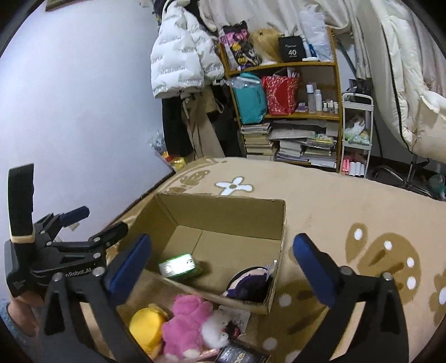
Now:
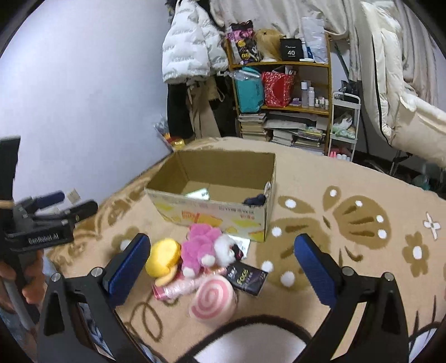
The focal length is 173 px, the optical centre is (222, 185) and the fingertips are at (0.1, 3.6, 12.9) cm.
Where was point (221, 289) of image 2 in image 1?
out of view
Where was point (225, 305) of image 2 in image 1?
out of view
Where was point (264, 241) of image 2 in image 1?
[268, 314]
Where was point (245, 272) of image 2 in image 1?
[242, 356]
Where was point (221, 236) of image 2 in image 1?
[211, 316]
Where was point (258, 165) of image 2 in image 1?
[264, 213]
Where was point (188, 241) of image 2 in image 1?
[171, 321]
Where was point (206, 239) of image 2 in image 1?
[191, 324]
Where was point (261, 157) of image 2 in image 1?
[266, 204]
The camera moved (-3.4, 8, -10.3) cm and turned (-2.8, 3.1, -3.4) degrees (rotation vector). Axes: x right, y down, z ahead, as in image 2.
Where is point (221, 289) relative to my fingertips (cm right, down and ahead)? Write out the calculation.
Match in image 1: out of view, so can't triangulate
Depth: about 21.5 cm
Right of the camera: about -0.1 cm
Down from the camera: about 14.9 cm
From the fingertips = (right, down, depth) - fingertips = (-0.1, 14.9, 21.5) - (0.1, 3.6, 12.9) = (-0.2, 11.3, 8.6) cm
Would the fingertips close on that exact spot? no
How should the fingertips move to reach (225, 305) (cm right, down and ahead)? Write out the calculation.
Match in image 1: out of view, so can't triangulate
Depth: about 19.4 cm
Right of the camera: about 0.3 cm
Down from the camera: about 16.4 cm
From the fingertips = (right, down, depth) - fingertips = (0.3, 16.4, 19.4) - (0.1, 3.6, 12.9) = (0.2, 12.8, 6.5) cm
Would the fingertips close on that exact spot? no
